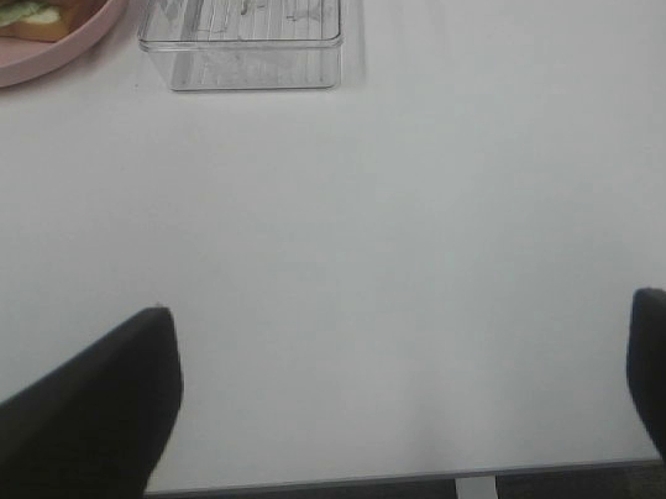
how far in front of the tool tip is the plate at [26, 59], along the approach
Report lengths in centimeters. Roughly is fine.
33 centimeters
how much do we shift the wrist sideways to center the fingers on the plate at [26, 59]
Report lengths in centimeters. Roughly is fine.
Left: 24 centimeters
